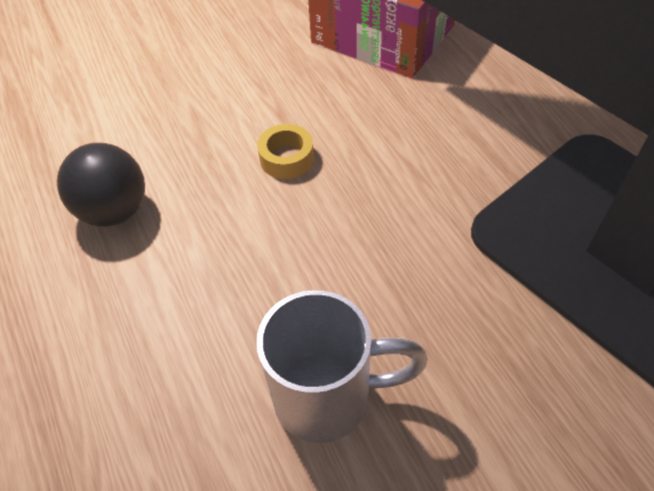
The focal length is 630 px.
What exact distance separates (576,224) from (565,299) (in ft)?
0.238

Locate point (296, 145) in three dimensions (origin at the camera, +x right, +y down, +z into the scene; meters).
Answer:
(-0.027, -0.089, 0.572)

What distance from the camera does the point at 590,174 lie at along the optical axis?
0.530m

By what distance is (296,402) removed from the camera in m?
0.359

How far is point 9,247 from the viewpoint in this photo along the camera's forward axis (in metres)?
0.518

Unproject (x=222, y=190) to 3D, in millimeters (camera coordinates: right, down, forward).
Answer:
(-90, -47, 547)

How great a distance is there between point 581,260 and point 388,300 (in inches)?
5.98

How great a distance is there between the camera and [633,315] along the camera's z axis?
0.450 m

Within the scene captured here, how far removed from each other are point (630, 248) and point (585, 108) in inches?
7.70

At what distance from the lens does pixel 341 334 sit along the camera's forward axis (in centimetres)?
41.3

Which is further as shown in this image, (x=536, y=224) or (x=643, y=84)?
(x=536, y=224)

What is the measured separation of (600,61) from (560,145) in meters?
0.155

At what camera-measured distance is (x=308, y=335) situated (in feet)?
1.383

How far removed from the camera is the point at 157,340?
0.463 metres

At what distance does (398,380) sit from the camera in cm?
40.8
